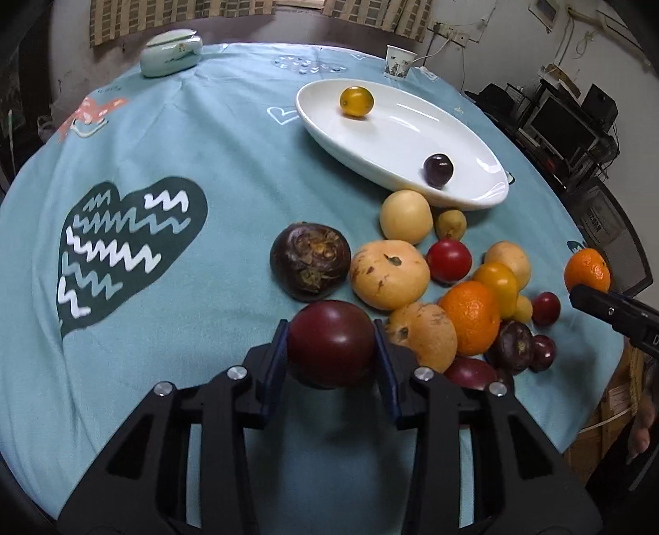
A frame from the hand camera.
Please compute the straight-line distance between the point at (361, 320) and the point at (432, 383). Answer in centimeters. It comes to 4.3 cm.
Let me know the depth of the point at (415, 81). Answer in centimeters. Estimated at 50.6 cm.
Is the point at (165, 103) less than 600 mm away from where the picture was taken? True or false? true
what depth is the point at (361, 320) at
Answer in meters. Depth: 0.105 m.
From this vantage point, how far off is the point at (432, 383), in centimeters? 6.9 cm.
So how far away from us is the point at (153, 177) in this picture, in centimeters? Depth: 16.5 cm.
